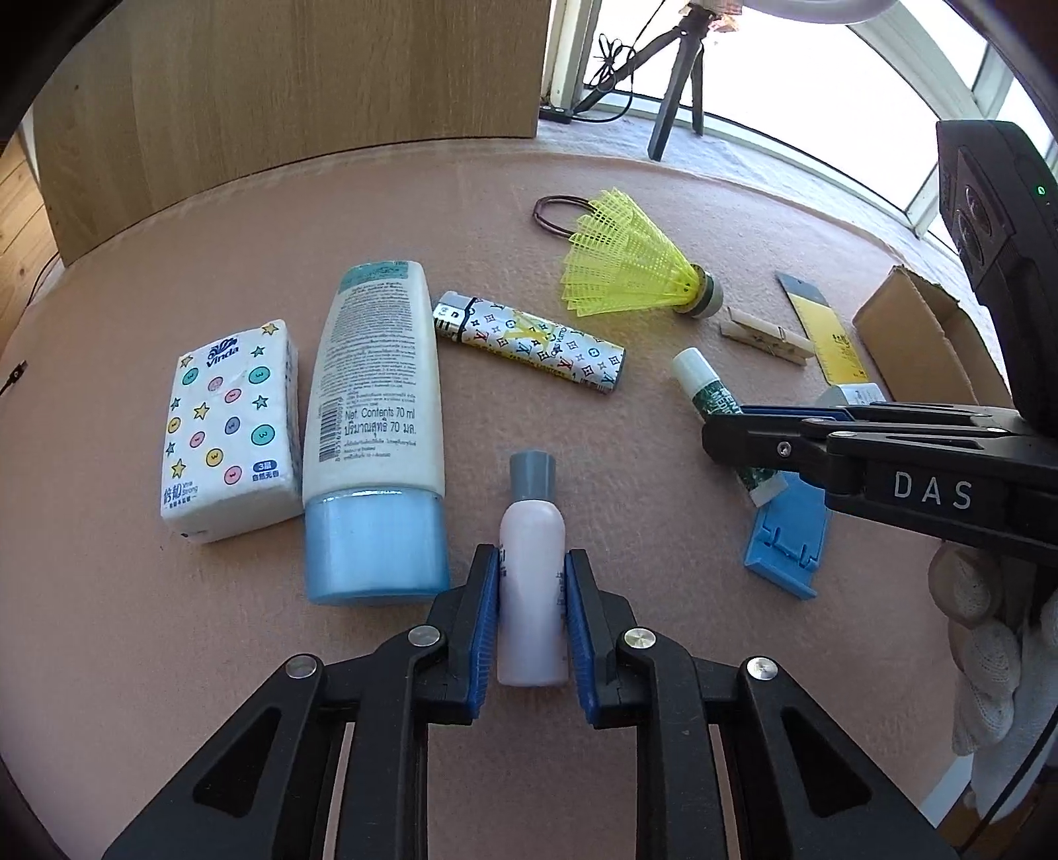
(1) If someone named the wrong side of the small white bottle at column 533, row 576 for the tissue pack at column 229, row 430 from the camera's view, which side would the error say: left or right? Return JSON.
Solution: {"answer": "right"}
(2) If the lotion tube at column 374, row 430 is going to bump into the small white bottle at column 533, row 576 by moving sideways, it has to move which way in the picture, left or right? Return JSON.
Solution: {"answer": "right"}
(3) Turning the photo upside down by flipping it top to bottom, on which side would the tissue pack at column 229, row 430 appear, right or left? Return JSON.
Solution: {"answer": "left"}
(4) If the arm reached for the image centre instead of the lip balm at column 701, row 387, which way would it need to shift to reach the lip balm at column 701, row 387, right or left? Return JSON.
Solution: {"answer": "right"}
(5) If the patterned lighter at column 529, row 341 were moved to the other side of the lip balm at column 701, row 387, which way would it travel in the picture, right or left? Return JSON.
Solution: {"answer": "right"}
